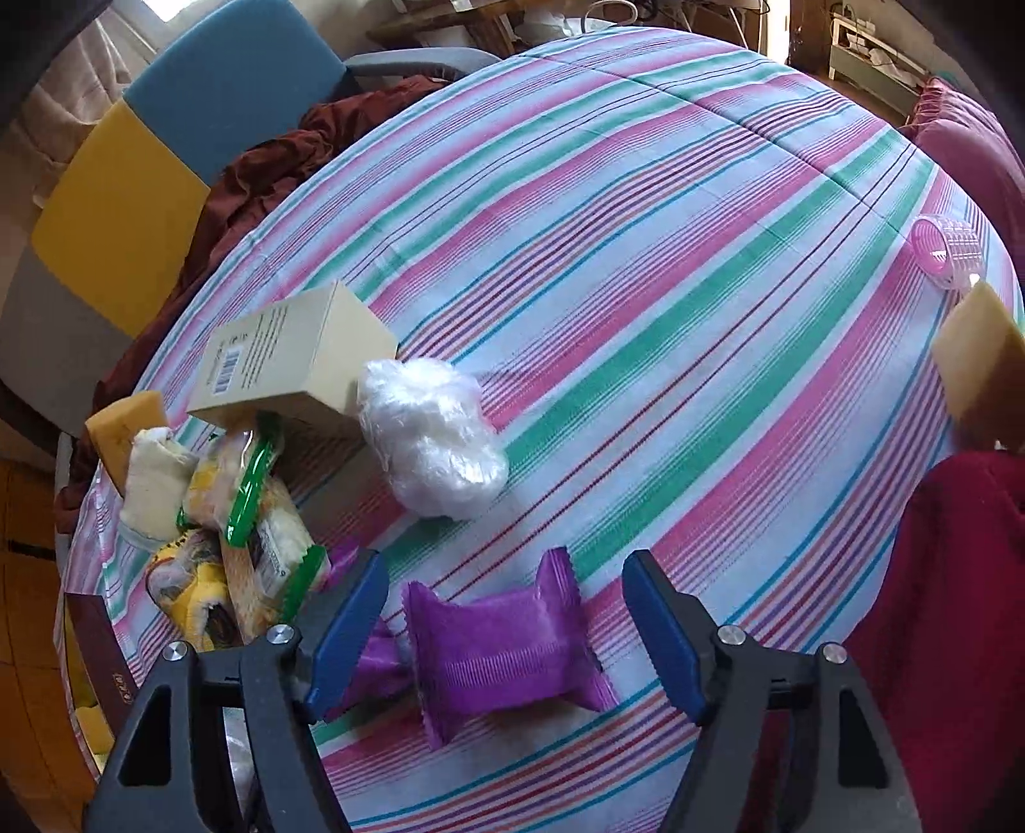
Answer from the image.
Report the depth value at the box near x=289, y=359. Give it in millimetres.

131 mm

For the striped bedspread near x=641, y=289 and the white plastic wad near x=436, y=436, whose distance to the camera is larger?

the striped bedspread

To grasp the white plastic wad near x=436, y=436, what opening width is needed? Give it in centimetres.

4.0 cm

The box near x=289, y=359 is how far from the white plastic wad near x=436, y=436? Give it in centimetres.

6.7 cm

